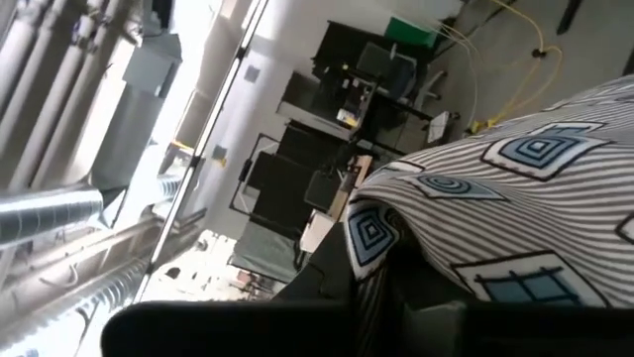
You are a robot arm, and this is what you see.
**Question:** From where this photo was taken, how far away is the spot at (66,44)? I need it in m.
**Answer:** 2.390 m

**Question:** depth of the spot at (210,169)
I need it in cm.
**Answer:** 449.8 cm

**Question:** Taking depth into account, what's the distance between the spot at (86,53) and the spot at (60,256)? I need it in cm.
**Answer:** 190.5 cm

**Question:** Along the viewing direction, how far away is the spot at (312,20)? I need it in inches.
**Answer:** 162.5 in

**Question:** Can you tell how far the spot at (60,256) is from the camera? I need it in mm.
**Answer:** 3027 mm

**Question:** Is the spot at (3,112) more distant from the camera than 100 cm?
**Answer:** Yes

